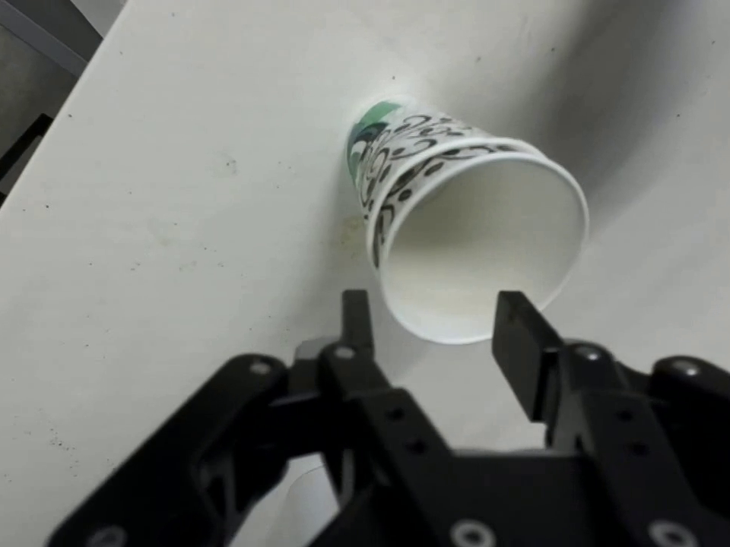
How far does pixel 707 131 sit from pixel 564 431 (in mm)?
340

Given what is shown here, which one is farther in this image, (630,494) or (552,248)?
(552,248)

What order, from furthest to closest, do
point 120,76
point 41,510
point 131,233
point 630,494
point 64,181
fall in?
point 41,510, point 131,233, point 64,181, point 120,76, point 630,494

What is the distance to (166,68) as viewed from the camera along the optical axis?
277 mm

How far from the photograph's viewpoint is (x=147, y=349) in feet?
1.199

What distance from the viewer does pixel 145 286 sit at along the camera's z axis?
1.116ft

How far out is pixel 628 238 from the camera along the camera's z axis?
0.407 metres

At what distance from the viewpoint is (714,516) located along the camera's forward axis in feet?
0.249

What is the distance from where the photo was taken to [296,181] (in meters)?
0.325

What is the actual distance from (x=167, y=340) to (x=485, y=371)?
0.243 m

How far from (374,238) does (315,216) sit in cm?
12.4

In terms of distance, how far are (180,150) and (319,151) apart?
0.253 feet

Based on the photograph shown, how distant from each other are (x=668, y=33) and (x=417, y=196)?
23.3 cm

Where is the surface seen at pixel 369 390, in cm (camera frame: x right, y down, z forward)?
(0.1, 2.3, 10.8)

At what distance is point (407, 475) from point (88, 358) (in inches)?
13.37

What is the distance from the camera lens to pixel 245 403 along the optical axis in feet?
0.351

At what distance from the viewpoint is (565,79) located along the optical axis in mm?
330

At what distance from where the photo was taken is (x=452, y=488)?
7.8 cm

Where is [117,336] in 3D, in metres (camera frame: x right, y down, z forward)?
(-0.162, 0.041, 0.356)

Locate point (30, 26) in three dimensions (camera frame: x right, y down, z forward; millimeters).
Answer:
(-320, -237, 517)

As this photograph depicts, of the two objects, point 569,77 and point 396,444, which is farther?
point 569,77

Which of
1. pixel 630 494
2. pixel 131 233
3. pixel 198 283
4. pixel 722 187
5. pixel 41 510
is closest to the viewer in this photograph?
pixel 630 494

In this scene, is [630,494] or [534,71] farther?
[534,71]
